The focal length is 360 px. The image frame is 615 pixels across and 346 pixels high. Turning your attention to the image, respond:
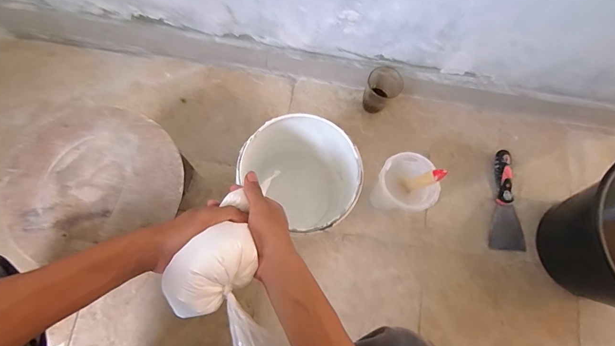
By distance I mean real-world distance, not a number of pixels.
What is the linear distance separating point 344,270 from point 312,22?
44.2cm

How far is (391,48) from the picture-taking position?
2.139ft

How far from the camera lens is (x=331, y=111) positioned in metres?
0.73

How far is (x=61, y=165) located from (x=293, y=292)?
38.1 centimetres

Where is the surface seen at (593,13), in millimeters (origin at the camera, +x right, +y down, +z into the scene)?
(404, -226, 520)

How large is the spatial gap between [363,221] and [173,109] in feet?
1.42

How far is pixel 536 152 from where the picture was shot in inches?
32.46

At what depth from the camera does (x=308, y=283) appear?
14.93 inches

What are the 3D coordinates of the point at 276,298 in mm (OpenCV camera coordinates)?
(-34, 135, 387)

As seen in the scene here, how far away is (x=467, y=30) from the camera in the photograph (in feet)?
1.90

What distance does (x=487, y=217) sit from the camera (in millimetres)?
704

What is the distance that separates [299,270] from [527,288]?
0.53 meters

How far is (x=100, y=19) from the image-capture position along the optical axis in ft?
2.19

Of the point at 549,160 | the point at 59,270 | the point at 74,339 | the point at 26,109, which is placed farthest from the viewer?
the point at 549,160

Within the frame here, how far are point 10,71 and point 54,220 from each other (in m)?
0.40

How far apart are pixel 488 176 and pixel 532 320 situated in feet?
0.90

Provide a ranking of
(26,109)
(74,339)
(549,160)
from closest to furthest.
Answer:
(74,339) < (26,109) < (549,160)

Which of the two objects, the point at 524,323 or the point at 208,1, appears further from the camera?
the point at 524,323

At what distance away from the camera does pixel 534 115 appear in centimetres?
76.5

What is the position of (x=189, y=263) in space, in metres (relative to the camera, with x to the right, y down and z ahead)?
(-0.121, 0.092, 0.365)

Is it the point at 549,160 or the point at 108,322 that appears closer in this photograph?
the point at 108,322

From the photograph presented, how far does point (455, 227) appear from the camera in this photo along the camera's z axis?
69.9 cm

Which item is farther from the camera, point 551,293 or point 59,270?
point 551,293
